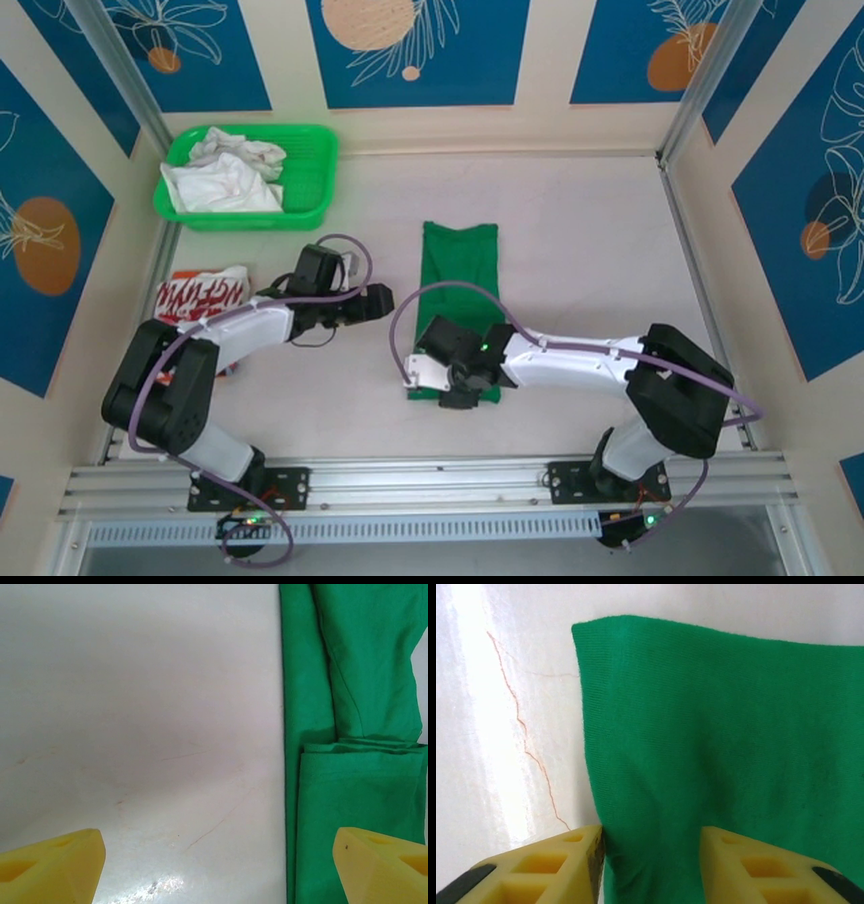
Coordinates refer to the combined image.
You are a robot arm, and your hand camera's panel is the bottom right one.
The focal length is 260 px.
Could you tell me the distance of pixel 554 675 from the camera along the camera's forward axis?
10.2cm

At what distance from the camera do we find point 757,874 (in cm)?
7.2

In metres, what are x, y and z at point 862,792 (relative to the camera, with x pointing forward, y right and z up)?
(0.124, 0.103, -0.023)

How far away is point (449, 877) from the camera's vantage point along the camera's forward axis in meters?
0.11

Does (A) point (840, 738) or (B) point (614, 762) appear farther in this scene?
(A) point (840, 738)

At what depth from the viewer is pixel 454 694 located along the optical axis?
0.10 metres

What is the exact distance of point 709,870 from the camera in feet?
0.27

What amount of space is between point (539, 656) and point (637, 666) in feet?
0.12

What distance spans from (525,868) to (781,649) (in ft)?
0.40

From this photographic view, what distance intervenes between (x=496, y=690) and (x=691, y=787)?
86 mm

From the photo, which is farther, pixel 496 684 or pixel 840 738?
pixel 840 738

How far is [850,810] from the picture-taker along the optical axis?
0.413 ft

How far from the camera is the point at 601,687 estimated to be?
3.88 inches

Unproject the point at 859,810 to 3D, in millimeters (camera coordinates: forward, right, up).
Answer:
(126, 102, -32)

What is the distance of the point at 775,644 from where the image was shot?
11.0cm

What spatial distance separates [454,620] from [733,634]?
10.5cm

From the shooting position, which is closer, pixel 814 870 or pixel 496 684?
pixel 814 870
